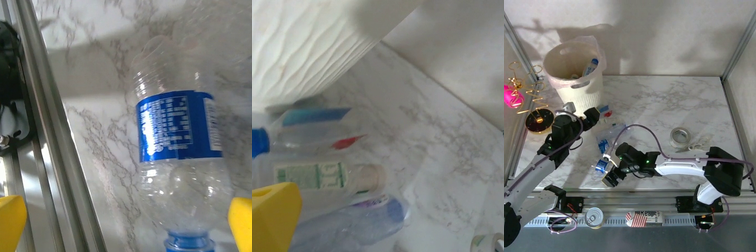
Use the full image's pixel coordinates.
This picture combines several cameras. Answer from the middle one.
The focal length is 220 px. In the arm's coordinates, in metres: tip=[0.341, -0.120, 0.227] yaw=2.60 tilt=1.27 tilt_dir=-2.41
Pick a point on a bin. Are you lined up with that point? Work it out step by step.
Bin: pixel (291, 45)
Going straight down, the gripper lands at: (264, 244)
Gap right in the image ≈ -0.065 m (as if seen from straight overhead; perspective puts the point's pixel right of the landing spot)
Gap up in the image ≈ 0.124 m
Image right, in the arm's axes = (cos(yaw), sin(yaw)) = (cos(2.60), sin(2.60)) = (-0.857, 0.516)
Image up, in the arm's axes = (-sin(yaw), cos(yaw)) = (-0.516, -0.857)
Move = gap right × image right + gap up × image up = -0.065 × (-0.857, 0.516) + 0.124 × (-0.516, -0.857) = (-0.008, -0.140) m
Target = tip + move = (0.341, -0.120) + (-0.008, -0.140) = (0.333, -0.260) m
Distance to move = √((-0.008)² + (-0.140)²) = 0.140 m
Lined up (within 0.02 m)? 0.140 ≥ 0.02, so no
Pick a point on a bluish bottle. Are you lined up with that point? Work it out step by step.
Bluish bottle: pixel (352, 217)
Going straight down, the gripper lands at: (264, 244)
Gap right in the image ≈ 0.068 m
Gap up in the image ≈ 0.030 m
Image right, in the arm's axes = (cos(yaw), sin(yaw)) = (cos(2.60), sin(2.60)) = (-0.857, 0.516)
Image up, in the arm's axes = (-sin(yaw), cos(yaw)) = (-0.516, -0.857)
Move = gap right × image right + gap up × image up = 0.068 × (-0.857, 0.516) + 0.030 × (-0.516, -0.857) = (-0.074, 0.009) m
Target = tip + move = (0.341, -0.120) + (-0.074, 0.009) = (0.267, -0.111) m
Distance to move = √((-0.074)² + 0.009²) = 0.075 m
Lined up (within 0.02 m)? 0.075 ≥ 0.02, so no
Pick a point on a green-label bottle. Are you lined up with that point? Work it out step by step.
Green-label bottle: pixel (324, 176)
Going straight down, the gripper lands at: (264, 244)
Gap right in the image ≈ 0.020 m
Gap up in the image ≈ 0.062 m
Image right, in the arm's axes = (cos(yaw), sin(yaw)) = (cos(2.60), sin(2.60)) = (-0.857, 0.516)
Image up, in the arm's axes = (-sin(yaw), cos(yaw)) = (-0.516, -0.857)
Move = gap right × image right + gap up × image up = 0.020 × (-0.857, 0.516) + 0.062 × (-0.516, -0.857) = (-0.049, -0.043) m
Target = tip + move = (0.341, -0.120) + (-0.049, -0.043) = (0.292, -0.163) m
Distance to move = √((-0.049)² + (-0.043)²) = 0.065 m
Lined up (within 0.02 m)? 0.065 ≥ 0.02, so no
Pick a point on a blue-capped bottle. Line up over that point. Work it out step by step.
Blue-capped bottle: pixel (280, 142)
Going straight down, the gripper lands at: (264, 244)
Gap right in the image ≈ -0.027 m (as if seen from straight overhead; perspective puts the point's pixel right of the landing spot)
Gap up in the image ≈ 0.099 m
Image right, in the arm's axes = (cos(yaw), sin(yaw)) = (cos(2.60), sin(2.60)) = (-0.857, 0.516)
Image up, in the arm's axes = (-sin(yaw), cos(yaw)) = (-0.516, -0.857)
Move = gap right × image right + gap up × image up = -0.027 × (-0.857, 0.516) + 0.099 × (-0.516, -0.857) = (-0.028, -0.099) m
Target = tip + move = (0.341, -0.120) + (-0.028, -0.099) = (0.313, -0.219) m
Distance to move = √((-0.028)² + (-0.099)²) = 0.103 m
Lined up already (within 0.02 m)? 0.103 ≥ 0.02, so no
